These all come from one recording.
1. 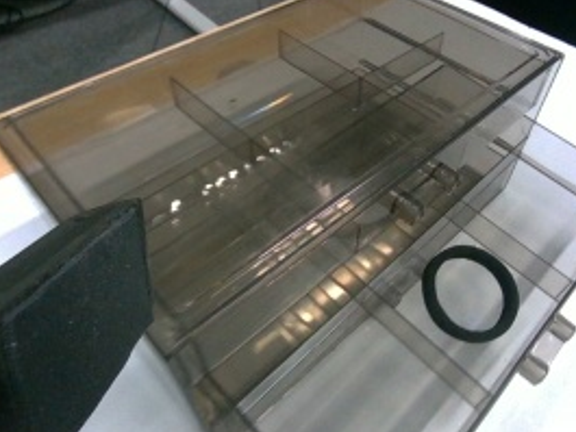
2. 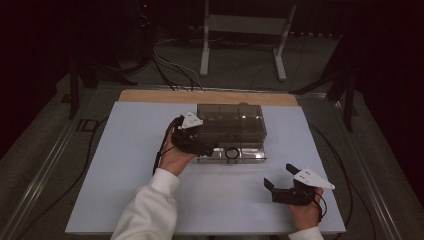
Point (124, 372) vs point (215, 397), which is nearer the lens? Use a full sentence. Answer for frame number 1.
From the camera's viewpoint, the closer of point (124, 372) and point (215, 397) is point (215, 397).
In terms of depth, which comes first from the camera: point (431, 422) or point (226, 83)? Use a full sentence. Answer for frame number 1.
From the camera's viewpoint, the closer of point (431, 422) and point (226, 83) is point (431, 422).
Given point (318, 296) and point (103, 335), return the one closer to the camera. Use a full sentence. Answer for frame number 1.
Checking point (318, 296) against point (103, 335), the one with less depth is point (103, 335).
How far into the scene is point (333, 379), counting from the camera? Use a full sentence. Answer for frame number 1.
The distance from the camera to point (333, 379) is 231 millimetres.
